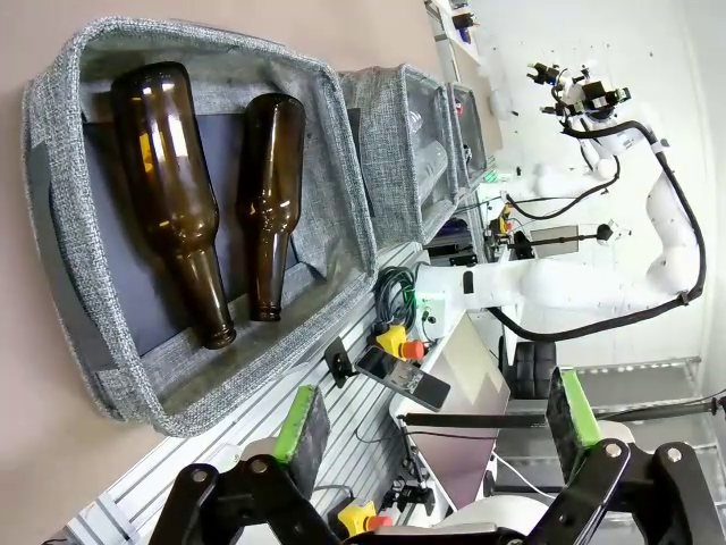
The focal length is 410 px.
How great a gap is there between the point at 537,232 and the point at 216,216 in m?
2.662

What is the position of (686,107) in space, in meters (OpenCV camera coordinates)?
(2.569, -1.360, 2.317)

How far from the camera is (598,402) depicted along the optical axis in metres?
3.087

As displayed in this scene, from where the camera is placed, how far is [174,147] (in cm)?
22.3

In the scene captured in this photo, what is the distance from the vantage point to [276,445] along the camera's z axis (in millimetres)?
103

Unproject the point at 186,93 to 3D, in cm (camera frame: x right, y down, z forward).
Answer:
(-11.1, -11.7, 22.5)

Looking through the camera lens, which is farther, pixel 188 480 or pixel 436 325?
pixel 436 325

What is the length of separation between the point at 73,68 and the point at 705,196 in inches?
150.64

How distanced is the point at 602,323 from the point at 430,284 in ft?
1.420

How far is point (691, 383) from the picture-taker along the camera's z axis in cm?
287.5

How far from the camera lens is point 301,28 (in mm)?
450

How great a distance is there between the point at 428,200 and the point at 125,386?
57.7 centimetres

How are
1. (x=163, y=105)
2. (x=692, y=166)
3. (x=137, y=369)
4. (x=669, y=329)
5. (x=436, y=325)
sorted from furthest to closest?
(x=669, y=329)
(x=692, y=166)
(x=436, y=325)
(x=163, y=105)
(x=137, y=369)

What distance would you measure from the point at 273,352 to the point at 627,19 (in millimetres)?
3610

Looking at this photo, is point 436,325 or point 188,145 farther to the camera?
point 436,325

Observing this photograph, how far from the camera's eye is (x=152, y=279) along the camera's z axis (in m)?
0.257

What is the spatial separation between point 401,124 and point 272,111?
17.2 cm

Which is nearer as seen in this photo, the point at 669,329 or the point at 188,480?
the point at 188,480

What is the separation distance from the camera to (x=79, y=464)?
195 mm

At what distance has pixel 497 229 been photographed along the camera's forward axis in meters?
2.095

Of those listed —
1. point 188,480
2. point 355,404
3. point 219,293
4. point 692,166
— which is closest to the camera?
point 188,480

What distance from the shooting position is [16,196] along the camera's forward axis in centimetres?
17.5

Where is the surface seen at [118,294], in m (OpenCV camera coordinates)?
(-0.155, 0.010, 0.229)
